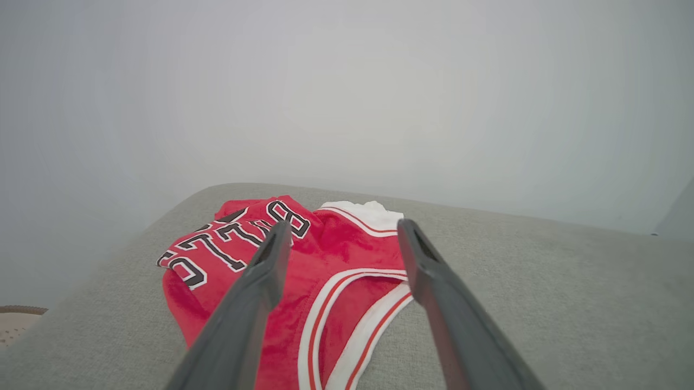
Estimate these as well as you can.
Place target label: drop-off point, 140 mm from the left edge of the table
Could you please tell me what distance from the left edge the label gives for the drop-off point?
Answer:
The label gives 140 mm from the left edge.
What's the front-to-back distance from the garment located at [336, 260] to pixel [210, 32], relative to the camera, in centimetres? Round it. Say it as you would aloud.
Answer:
Twenty-three centimetres.
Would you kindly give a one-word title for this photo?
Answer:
Laundry
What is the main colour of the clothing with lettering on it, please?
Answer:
Red
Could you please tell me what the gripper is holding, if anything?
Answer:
Nothing, its jaws are open
